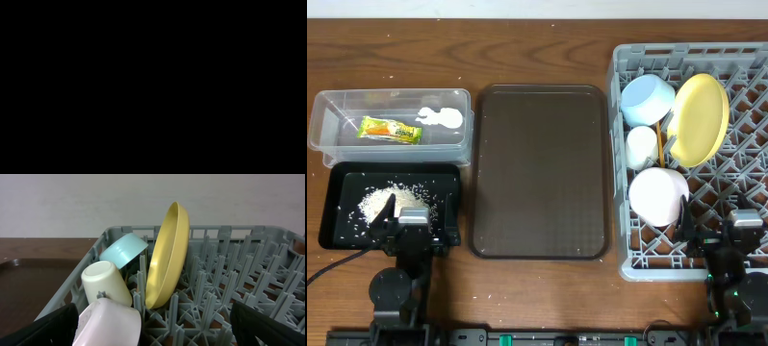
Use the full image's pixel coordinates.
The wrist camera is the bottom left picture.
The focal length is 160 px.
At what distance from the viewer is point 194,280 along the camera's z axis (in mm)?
337

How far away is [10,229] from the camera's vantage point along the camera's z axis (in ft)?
2.080

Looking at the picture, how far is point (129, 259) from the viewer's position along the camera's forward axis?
30.2 centimetres

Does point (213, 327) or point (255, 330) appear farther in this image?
point (213, 327)

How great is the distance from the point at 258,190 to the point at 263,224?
131 millimetres

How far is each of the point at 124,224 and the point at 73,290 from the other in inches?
15.92

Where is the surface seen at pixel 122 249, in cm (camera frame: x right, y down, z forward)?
(-5.7, -2.0, 30.8)

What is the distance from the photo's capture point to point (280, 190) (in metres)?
0.524

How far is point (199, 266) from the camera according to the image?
40.8 cm

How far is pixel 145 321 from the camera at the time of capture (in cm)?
27.2

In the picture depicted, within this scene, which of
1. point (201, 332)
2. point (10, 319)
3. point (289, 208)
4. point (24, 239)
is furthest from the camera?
point (24, 239)

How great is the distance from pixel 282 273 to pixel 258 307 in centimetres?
14.4

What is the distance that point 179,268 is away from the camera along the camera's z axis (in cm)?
18.9

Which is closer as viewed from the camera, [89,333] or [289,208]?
[89,333]

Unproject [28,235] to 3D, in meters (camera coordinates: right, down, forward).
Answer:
(-0.518, -0.099, 0.646)

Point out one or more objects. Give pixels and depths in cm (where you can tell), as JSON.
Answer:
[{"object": "pink-white bowl", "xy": [112, 324], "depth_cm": 15.4}, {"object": "grey rack", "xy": [229, 294], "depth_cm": 28.8}, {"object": "white cup", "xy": [105, 281], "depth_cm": 23.6}, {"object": "blue bowl", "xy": [123, 251], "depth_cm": 30.6}, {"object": "upright yellow plate", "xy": [167, 260]}]

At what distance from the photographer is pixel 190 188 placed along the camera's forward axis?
530 mm

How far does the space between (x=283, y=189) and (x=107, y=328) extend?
0.689 m
